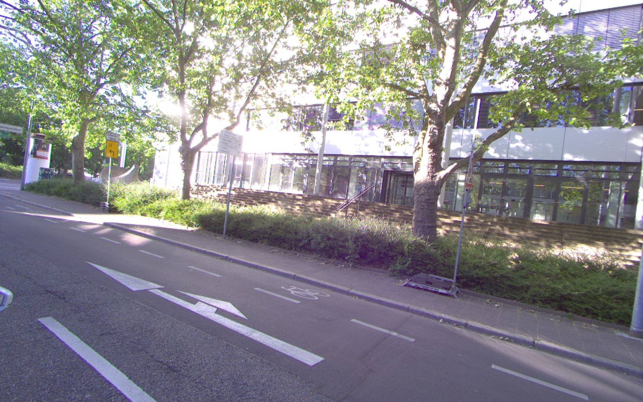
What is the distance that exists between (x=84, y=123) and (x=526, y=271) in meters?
22.6

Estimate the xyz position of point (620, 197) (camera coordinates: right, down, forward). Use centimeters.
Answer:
(1448, -57, 1607)

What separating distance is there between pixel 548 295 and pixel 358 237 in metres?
4.34

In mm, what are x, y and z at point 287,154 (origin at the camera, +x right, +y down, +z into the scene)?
(-2907, -4338, 27065)

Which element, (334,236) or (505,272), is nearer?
(505,272)

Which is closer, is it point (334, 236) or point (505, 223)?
point (334, 236)

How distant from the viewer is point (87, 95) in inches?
692

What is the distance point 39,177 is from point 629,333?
30328 mm

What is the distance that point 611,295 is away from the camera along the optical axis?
651 centimetres

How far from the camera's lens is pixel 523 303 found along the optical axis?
6882 mm

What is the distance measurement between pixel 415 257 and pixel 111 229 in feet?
32.4

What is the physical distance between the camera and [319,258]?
371 inches

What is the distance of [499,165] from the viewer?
23.1 meters

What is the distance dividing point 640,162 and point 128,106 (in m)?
28.1

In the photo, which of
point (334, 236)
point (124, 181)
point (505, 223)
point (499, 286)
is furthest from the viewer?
point (124, 181)

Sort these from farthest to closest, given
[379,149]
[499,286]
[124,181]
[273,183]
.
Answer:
[273,183] > [379,149] > [124,181] > [499,286]

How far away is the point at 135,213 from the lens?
574 inches

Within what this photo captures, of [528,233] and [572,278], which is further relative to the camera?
[528,233]

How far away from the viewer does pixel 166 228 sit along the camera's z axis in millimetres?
12300

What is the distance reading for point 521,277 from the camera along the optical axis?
752 cm

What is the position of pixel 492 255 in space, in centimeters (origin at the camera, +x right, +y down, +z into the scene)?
(411, 107, 803)

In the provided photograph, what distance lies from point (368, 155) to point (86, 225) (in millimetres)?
16778

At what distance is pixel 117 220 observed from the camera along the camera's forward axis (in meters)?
13.0
